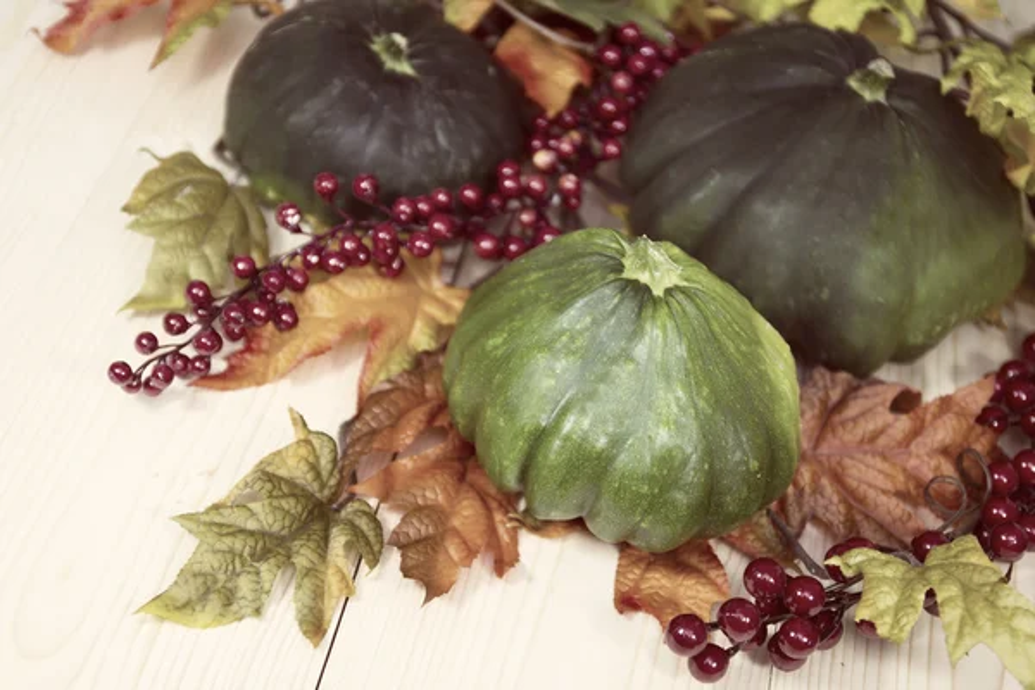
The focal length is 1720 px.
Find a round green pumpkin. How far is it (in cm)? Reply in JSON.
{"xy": [828, 194], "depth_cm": 64.6}
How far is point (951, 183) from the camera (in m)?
0.66
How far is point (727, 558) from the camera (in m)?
0.64
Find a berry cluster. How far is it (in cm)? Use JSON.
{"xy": [420, 221], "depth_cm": 68.0}
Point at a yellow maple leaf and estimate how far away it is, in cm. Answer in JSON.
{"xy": [347, 316], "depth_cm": 66.4}
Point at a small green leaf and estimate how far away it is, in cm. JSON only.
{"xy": [275, 542], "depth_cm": 60.1}
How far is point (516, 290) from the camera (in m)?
0.61
